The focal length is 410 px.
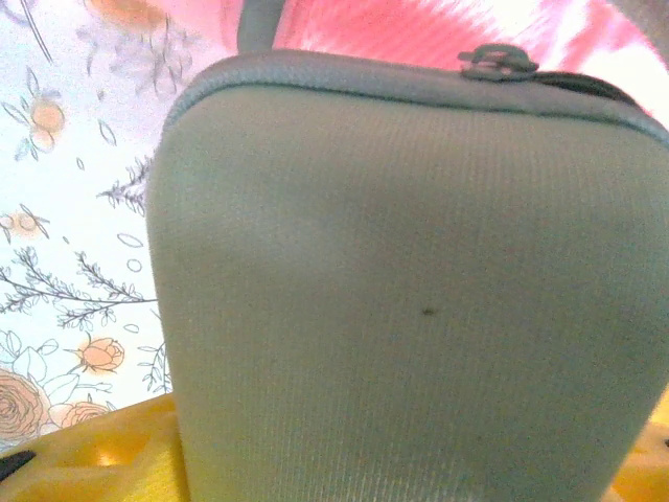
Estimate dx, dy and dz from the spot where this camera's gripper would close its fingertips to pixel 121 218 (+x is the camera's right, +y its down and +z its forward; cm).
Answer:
(-9.6, -4.9, 8.2)

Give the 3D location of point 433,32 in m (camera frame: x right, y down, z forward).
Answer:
(0.038, -0.087, 0.161)

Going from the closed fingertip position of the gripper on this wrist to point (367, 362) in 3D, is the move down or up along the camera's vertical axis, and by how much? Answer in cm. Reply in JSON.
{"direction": "up", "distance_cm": 2.1}

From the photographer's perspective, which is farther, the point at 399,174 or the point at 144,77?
the point at 144,77

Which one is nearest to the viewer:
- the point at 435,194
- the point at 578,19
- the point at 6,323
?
the point at 435,194

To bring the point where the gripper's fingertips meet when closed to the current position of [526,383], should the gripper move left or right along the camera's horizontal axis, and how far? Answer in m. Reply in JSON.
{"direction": "right", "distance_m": 0.021}

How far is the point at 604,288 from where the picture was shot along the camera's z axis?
46 mm

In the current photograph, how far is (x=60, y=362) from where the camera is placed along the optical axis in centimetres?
19.0

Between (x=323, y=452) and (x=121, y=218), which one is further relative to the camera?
(x=121, y=218)

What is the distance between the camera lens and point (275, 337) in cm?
5.2

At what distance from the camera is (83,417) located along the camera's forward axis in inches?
7.78

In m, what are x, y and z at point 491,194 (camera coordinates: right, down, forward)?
(0.017, -0.007, 0.046)

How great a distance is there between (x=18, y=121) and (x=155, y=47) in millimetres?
65

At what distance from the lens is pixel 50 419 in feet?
0.648

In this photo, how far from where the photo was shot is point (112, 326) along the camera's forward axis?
187mm

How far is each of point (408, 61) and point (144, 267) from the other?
14.3 cm

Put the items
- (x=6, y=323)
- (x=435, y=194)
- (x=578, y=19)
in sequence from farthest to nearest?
1. (x=6, y=323)
2. (x=578, y=19)
3. (x=435, y=194)

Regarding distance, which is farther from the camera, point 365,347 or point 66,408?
point 66,408

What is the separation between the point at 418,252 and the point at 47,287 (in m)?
0.195

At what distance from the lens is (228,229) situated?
0.164ft

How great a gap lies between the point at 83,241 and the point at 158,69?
8.1 centimetres

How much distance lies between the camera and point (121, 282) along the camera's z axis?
0.182 metres

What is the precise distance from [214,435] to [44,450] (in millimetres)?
31

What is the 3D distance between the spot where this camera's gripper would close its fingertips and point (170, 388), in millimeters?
135

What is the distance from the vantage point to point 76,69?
0.162 meters

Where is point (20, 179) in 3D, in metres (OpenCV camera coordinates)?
(-0.135, -0.031, 0.171)

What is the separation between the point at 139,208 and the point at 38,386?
0.103 m
